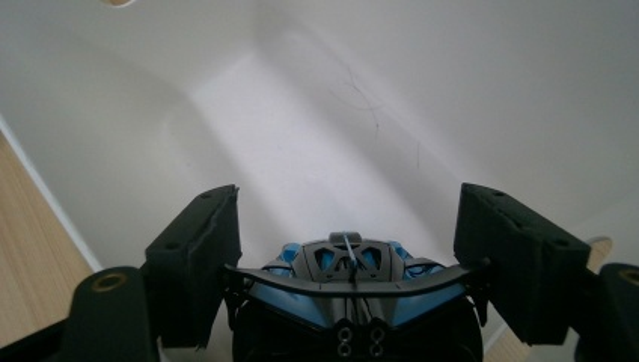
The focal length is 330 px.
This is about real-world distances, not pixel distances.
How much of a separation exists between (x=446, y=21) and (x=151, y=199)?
0.220 meters

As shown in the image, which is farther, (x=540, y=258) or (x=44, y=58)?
(x=44, y=58)

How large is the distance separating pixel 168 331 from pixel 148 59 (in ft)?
0.672

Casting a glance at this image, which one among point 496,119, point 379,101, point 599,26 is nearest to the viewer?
point 599,26

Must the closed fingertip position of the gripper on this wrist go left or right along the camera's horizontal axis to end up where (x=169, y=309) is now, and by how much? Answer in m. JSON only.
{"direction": "left", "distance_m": 0.040}

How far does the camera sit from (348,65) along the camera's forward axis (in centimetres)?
26.3

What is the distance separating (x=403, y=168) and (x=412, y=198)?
0.024 metres

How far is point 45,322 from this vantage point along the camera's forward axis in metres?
0.216

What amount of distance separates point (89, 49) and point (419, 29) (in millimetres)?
190

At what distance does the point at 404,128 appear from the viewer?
251 millimetres

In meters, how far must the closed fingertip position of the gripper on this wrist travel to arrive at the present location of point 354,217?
0.126

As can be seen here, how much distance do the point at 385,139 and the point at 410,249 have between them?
0.084 m

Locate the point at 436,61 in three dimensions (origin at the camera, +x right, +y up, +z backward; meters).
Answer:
(0.071, 0.073, -0.198)

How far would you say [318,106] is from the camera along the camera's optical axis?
263mm

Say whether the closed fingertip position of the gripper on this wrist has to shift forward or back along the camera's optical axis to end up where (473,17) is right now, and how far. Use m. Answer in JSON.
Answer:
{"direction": "forward", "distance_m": 0.047}

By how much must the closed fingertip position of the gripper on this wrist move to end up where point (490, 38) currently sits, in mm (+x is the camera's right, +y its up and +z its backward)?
(76, 77, -48)

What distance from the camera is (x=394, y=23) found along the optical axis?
0.204m

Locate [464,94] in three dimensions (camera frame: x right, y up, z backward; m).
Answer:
(0.088, 0.052, -0.197)

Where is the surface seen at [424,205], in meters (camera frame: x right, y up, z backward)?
(0.075, -0.018, -0.235)

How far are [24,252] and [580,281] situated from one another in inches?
12.22

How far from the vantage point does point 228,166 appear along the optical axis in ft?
0.814

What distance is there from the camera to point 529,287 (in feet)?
0.229

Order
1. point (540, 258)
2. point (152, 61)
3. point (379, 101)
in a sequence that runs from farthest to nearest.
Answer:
point (379, 101), point (152, 61), point (540, 258)

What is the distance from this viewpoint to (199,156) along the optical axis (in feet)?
0.825

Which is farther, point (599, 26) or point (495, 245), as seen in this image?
point (599, 26)

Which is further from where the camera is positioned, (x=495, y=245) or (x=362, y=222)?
(x=362, y=222)

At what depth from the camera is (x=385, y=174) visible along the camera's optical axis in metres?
0.244
